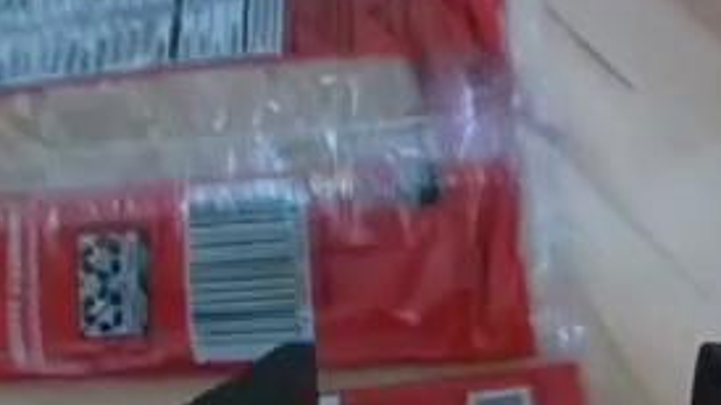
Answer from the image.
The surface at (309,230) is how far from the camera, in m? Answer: Looks like 0.191 m.
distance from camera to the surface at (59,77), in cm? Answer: Close to 20.9 cm.
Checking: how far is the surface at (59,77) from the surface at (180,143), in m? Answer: ~0.035 m
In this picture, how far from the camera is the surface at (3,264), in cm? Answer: Its depth is about 20.3 cm.
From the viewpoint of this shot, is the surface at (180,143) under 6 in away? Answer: No.
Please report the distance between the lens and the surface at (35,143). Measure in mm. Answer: It's roughly 209 mm from the lens.
